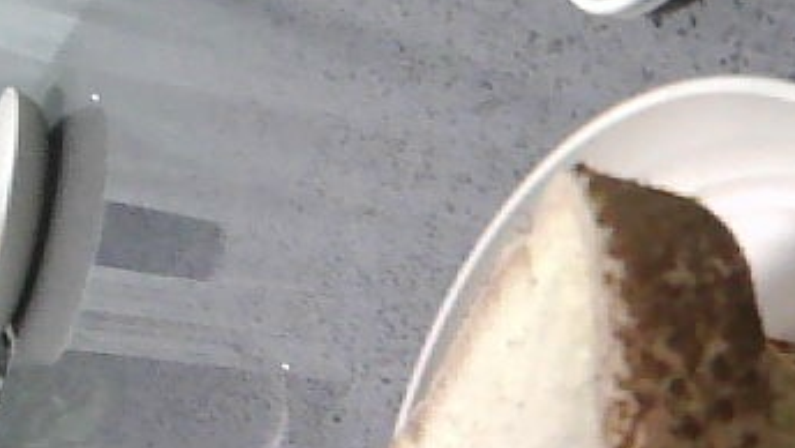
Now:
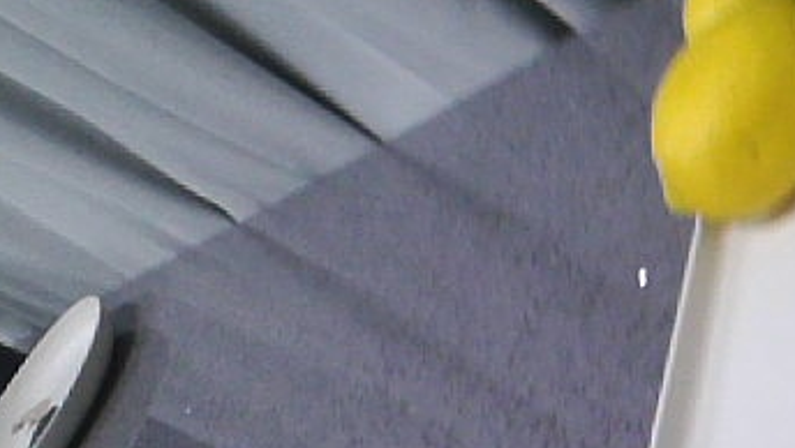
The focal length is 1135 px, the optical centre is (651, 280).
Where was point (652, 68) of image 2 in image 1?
out of view
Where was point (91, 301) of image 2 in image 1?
[9, 94]
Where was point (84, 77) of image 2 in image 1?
out of view
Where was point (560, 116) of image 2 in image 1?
out of view
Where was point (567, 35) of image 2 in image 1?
out of view
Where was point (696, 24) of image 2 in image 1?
out of view
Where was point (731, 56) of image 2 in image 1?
out of view
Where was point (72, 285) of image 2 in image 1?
out of view
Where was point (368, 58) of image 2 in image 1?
out of view
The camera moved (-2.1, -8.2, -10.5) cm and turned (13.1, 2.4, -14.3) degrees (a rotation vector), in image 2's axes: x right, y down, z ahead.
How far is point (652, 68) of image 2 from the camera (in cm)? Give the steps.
In image 1: out of view, so can't triangulate
Depth ≈ 55.9 cm
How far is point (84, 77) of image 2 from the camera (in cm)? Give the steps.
In image 1: out of view, so can't triangulate
Depth ≈ 79.7 cm
